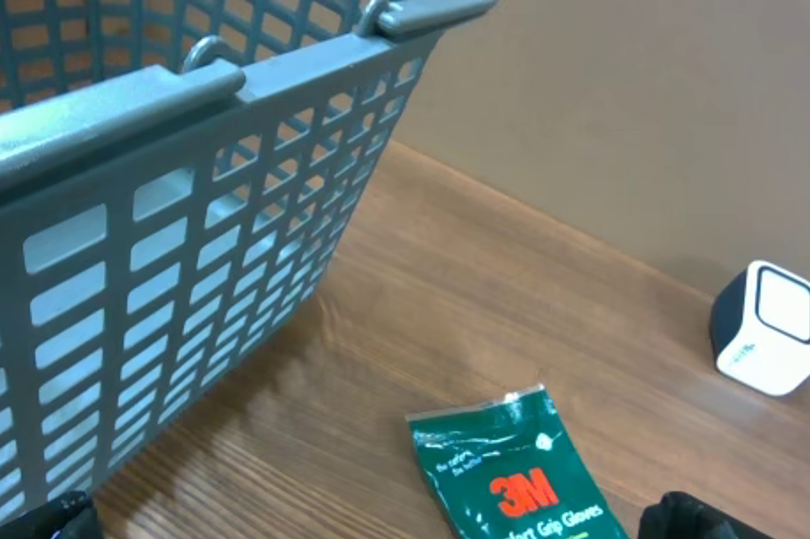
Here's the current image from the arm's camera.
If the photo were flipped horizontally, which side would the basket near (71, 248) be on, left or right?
right
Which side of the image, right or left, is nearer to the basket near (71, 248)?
left
